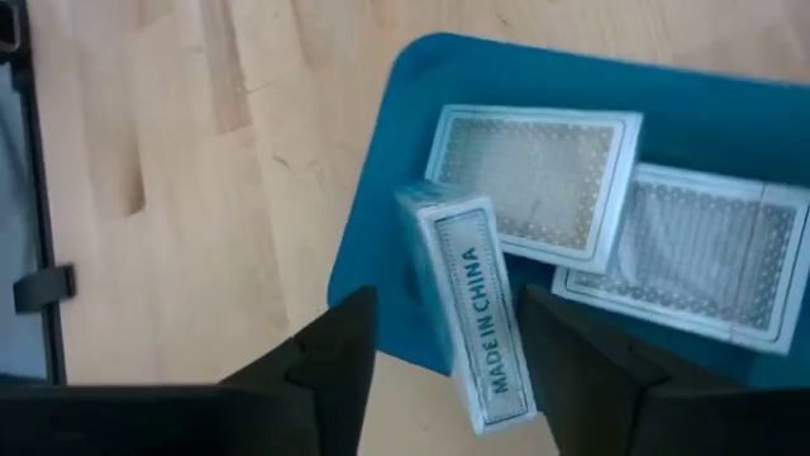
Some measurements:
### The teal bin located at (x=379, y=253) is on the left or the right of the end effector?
left

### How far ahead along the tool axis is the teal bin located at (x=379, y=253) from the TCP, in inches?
2.5

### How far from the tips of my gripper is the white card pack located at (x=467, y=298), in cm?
0.6

